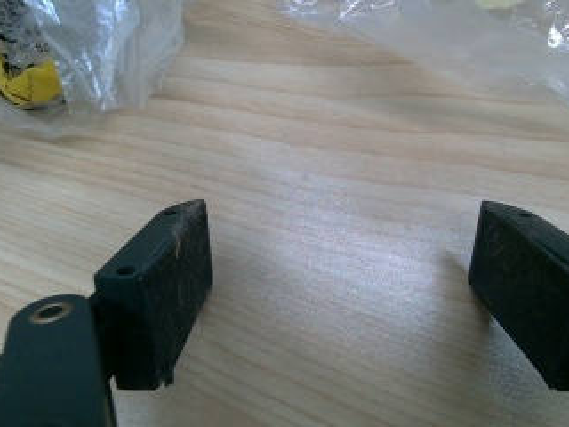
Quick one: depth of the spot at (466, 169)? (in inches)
About 4.6 inches
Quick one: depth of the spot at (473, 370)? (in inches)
About 3.5 inches
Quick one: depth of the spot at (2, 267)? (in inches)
About 4.3 inches
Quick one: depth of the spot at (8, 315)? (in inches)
About 4.1 inches
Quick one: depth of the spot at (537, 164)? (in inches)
About 4.6 inches
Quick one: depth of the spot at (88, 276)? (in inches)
About 4.2 inches
